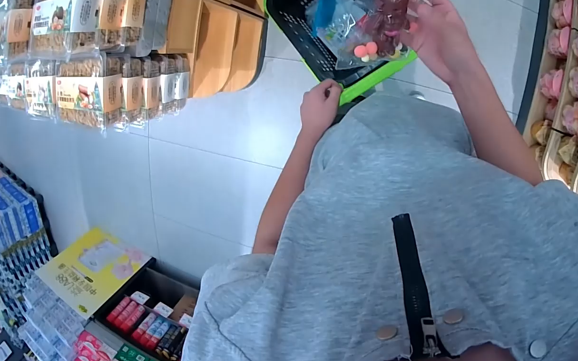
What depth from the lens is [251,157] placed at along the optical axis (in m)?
1.613

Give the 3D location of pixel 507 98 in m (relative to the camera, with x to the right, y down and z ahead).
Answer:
(1.071, -0.408, 1.116)

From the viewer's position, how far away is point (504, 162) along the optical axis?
0.979 ft

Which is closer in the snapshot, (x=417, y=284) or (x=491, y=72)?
(x=417, y=284)

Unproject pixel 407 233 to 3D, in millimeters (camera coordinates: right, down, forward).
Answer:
(103, 47, 241)

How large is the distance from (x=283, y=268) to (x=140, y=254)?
2328mm

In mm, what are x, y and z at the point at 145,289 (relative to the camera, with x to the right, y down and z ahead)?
(-1091, 804, 1894)

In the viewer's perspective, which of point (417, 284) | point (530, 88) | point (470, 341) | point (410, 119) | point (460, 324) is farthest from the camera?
point (530, 88)

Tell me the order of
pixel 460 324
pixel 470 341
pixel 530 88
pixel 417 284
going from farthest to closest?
pixel 530 88, pixel 417 284, pixel 460 324, pixel 470 341

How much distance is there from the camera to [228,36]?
105.7cm

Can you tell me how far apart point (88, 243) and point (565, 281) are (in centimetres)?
282.0

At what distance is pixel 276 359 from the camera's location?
0.649 feet

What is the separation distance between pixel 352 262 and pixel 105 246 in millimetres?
2471

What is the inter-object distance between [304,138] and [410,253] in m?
0.364

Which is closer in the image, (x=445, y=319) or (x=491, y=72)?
(x=445, y=319)

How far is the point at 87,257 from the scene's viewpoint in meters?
1.902

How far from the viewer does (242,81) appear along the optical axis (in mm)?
1391

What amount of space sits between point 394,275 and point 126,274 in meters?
2.179

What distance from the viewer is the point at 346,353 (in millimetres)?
179

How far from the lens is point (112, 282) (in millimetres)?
1740

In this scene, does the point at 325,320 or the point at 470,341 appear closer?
the point at 470,341

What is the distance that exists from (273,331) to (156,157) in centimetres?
187.3

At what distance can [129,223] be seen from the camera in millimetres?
2237
